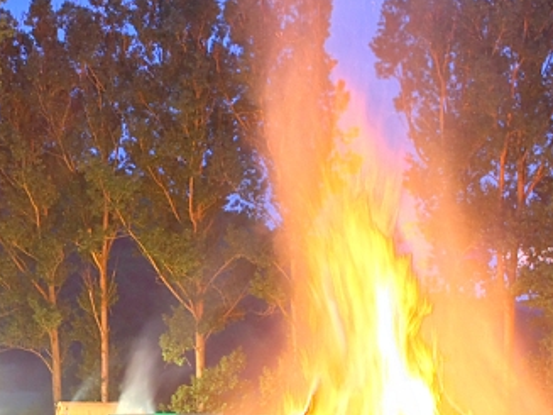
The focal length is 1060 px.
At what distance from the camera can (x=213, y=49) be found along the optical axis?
44314 millimetres

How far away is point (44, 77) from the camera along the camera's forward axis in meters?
46.9

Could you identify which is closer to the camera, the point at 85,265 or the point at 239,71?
the point at 239,71

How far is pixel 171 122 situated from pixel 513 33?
13838mm

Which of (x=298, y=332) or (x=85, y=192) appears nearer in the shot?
(x=298, y=332)

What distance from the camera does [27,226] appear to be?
156ft

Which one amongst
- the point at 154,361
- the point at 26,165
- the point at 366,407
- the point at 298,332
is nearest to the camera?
the point at 366,407

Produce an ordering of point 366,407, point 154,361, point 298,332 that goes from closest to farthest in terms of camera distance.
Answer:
point 366,407 < point 298,332 < point 154,361

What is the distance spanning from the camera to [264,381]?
43.4 meters

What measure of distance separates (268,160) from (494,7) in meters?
10.4

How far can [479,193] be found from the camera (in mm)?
43843

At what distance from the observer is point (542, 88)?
44.2 meters

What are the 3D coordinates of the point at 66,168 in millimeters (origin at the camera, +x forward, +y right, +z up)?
(48065, -9572, 1800)

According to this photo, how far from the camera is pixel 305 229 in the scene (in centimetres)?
2067

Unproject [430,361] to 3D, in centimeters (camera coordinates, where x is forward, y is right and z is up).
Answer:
(1920, 273, -276)

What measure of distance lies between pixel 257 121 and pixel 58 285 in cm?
1348

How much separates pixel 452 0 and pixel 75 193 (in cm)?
1804

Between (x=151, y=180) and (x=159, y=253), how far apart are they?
3.25 m

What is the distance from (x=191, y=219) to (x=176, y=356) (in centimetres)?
591

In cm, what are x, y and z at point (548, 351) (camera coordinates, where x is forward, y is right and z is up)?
(4374, 1085, -582)

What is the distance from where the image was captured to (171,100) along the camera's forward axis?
4409 cm

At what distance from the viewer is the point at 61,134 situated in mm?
47770

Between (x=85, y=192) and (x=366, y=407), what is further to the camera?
(x=85, y=192)
